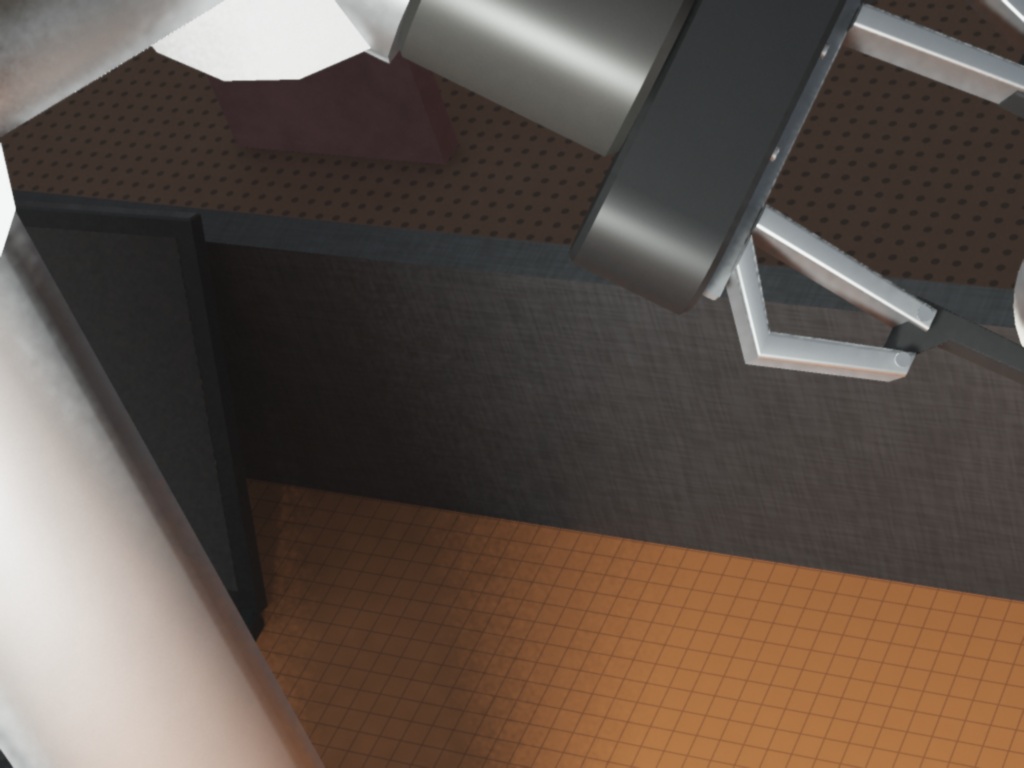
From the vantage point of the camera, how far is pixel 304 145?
2.70m

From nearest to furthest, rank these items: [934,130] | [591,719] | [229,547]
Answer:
[591,719] → [229,547] → [934,130]

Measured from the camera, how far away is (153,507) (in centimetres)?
68.0

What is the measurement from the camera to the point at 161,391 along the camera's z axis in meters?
1.13

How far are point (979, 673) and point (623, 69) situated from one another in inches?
15.76

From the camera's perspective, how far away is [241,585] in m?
1.15

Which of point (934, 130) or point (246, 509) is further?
point (934, 130)

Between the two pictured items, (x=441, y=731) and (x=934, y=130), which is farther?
(x=934, y=130)

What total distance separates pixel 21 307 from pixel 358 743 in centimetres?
51.0

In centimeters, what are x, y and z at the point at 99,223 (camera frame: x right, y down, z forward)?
(-17.9, -6.9, 110.2)

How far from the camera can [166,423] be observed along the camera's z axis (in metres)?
1.13

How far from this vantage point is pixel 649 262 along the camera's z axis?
74.1 centimetres

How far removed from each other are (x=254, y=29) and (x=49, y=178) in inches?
83.18

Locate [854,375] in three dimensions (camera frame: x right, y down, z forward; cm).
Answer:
(10.3, -0.3, 76.9)

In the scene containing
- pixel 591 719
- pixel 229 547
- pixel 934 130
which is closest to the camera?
pixel 591 719

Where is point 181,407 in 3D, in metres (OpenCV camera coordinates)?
(-0.146, 0.010, 1.124)

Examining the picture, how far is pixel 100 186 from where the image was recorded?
9.080ft

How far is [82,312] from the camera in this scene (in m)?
1.13

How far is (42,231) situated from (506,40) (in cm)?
43.3

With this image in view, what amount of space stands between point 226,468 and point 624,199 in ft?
1.42

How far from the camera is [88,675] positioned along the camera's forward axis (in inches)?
26.78

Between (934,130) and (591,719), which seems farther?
(934,130)

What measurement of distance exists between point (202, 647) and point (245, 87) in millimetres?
2010
